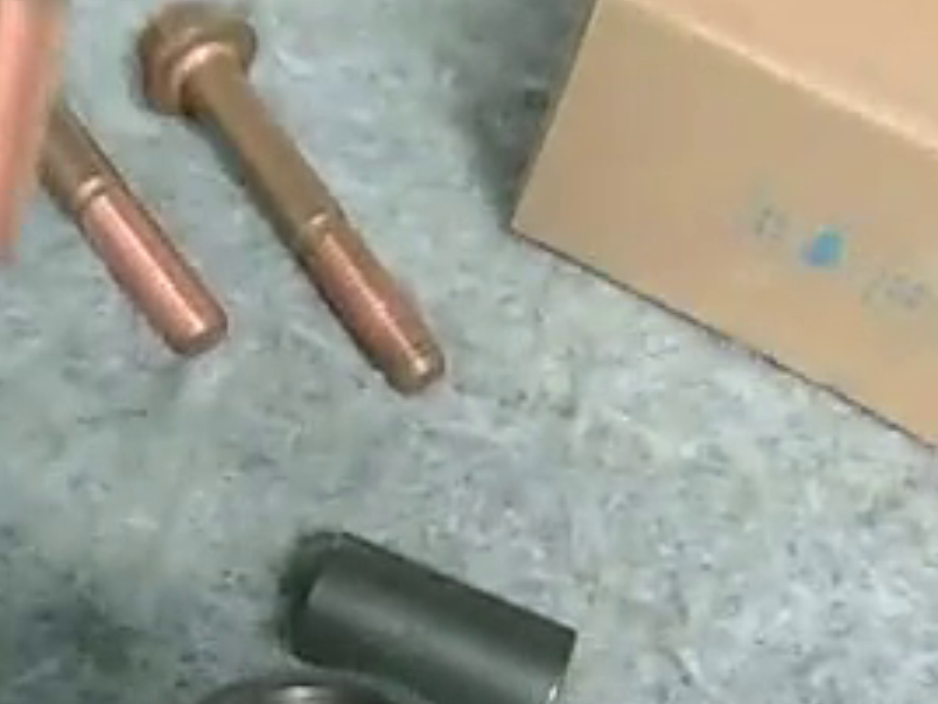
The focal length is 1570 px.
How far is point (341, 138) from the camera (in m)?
0.268
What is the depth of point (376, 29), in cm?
28.5
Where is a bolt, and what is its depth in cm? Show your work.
Position in the image: (197, 47)
Edges: (156, 14), (439, 343)
Apparent size = √((439 − 156)² + (343 − 14)²) = 434 px
Actual size ≈ 7.1 cm
Depth = focal length × actual size / apparent size = 1570 × 7.1 / 434 = 25.7 cm
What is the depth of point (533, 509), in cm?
23.2
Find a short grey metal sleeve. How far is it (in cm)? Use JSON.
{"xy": [484, 660], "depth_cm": 20.1}
